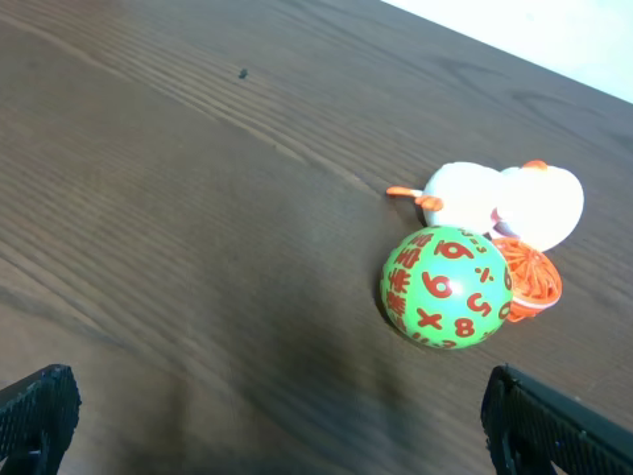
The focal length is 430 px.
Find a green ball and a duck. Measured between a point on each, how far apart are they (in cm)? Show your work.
Green ball: pixel (445, 286), depth ≈ 20.3 cm
Duck: pixel (508, 202), depth ≈ 26.7 cm
Offset across the image ≈ 8.0 cm
Depth offset = 26.7 - 20.3 = 6.4 cm
Distance = sqrt(offset across the image^2 + depth offset^2) = sqrt(8.0^2 + 6.4^2) = 10.2 cm
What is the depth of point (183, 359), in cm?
21.5
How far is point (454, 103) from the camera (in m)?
0.422
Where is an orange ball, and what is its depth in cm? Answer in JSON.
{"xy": [534, 280], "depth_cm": 25.8}
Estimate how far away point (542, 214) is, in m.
0.276
